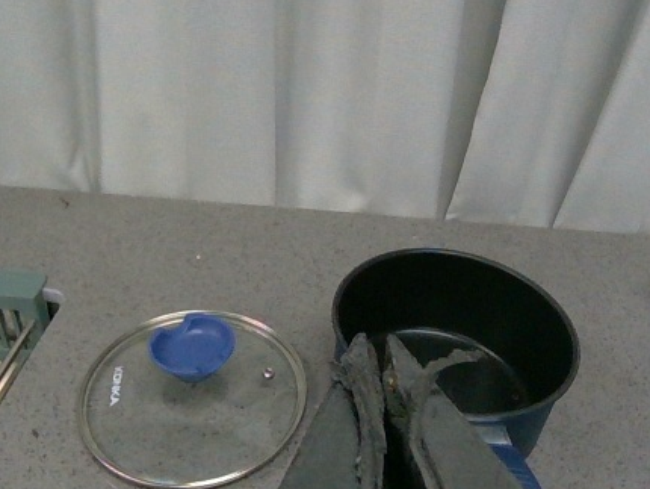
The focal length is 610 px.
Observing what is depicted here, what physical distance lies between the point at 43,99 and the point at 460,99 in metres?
0.447

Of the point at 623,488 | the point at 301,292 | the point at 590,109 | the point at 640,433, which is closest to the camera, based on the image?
the point at 623,488

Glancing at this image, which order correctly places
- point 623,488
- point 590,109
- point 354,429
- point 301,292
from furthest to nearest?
point 590,109
point 301,292
point 623,488
point 354,429

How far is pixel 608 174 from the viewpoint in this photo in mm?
664

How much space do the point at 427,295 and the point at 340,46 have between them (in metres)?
0.272

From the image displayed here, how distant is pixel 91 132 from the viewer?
2.234 feet

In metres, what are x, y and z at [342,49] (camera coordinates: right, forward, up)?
(0.017, 0.612, 0.198)

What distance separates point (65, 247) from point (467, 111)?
1.455ft

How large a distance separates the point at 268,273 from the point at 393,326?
14.5cm

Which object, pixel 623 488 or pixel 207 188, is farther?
pixel 207 188

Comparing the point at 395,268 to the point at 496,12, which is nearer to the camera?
the point at 395,268

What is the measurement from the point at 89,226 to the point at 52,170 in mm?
102

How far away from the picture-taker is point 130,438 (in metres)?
0.426

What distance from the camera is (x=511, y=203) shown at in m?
0.696

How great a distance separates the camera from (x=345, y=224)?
687 mm

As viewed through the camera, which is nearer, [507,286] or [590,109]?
[507,286]

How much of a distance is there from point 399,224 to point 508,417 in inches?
14.36

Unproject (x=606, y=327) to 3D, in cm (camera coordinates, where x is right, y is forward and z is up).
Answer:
(26.5, 57.1, -7.8)

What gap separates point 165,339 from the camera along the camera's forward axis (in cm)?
44.0

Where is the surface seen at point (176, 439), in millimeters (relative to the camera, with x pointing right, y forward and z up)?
(-106, 428, -139)

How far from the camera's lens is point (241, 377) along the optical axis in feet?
1.575

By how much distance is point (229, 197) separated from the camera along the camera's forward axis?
0.703 metres

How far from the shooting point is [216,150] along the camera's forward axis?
0.668 metres
